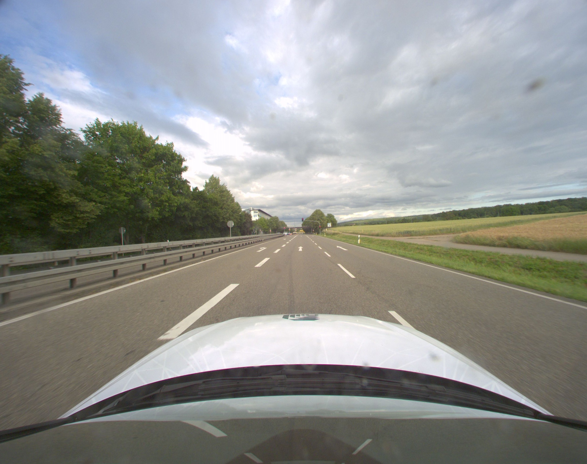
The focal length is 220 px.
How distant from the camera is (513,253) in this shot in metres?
11.4

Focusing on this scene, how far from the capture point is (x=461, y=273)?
289 inches

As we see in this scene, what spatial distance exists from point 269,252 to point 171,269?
7749mm

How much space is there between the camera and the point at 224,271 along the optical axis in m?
8.52

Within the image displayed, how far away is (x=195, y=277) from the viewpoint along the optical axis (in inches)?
300

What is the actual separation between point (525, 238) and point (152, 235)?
35.5 metres

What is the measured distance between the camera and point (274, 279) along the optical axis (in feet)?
23.1

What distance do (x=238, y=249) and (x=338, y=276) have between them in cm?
1322

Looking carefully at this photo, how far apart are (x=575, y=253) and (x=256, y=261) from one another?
16304mm

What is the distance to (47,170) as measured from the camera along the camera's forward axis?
15788 millimetres

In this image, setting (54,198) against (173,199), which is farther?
(173,199)

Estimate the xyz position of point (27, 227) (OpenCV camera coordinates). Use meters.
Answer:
(-20.58, -0.22, 16.71)

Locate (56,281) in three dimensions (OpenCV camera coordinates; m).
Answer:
(-5.72, 1.18, 5.20)

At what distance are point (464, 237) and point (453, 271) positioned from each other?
14.9 m

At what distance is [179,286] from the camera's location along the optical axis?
6.33 m

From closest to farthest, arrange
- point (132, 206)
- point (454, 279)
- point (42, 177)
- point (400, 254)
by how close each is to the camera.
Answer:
1. point (454, 279)
2. point (400, 254)
3. point (42, 177)
4. point (132, 206)

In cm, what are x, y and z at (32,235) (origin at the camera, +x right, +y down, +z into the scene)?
(-1793, 30, 1487)

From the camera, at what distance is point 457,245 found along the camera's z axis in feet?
58.8

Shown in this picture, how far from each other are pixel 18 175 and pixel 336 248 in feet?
68.8

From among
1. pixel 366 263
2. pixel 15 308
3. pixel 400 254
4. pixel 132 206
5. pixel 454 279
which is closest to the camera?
pixel 15 308

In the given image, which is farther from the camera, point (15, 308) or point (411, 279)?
point (411, 279)

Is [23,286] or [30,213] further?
[30,213]

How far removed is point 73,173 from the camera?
1457 cm
